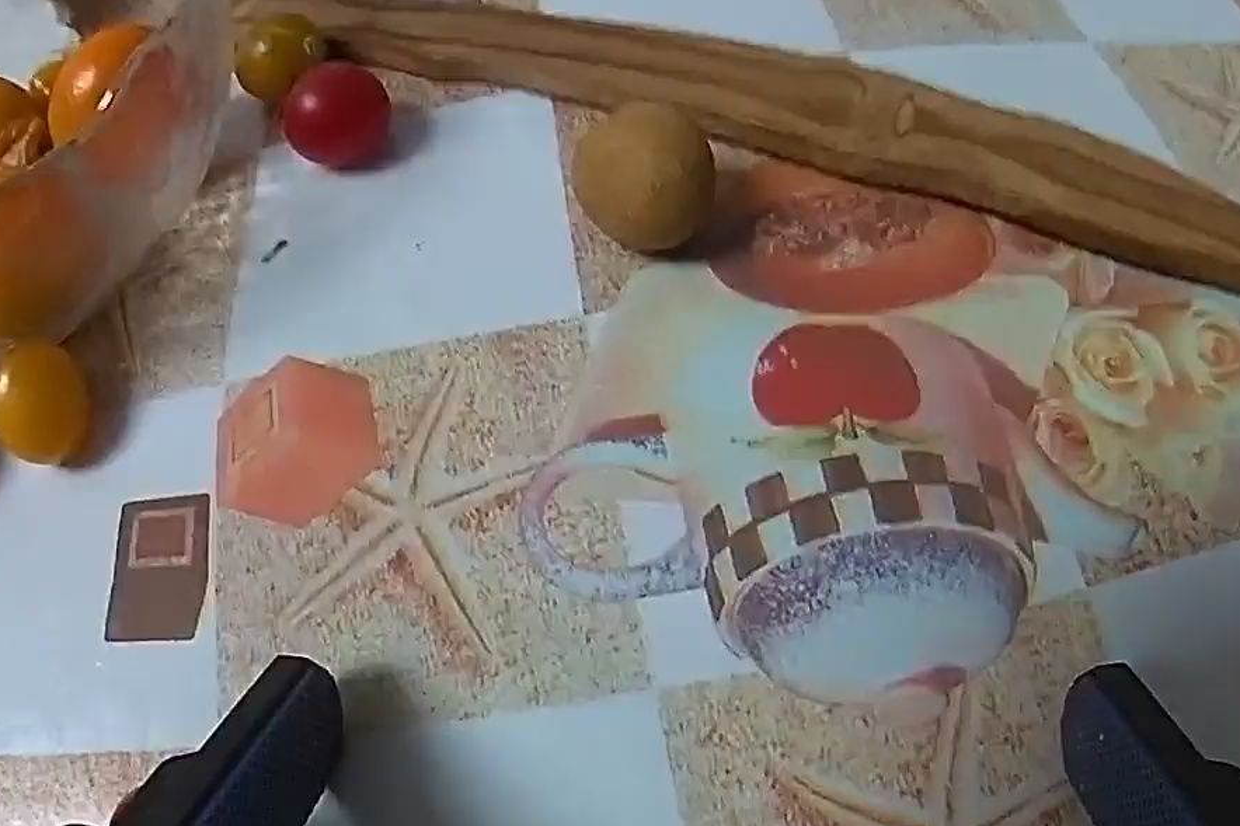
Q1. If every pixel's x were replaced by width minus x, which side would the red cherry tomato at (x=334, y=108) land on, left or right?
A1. right

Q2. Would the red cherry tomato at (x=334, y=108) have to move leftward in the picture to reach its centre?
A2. no

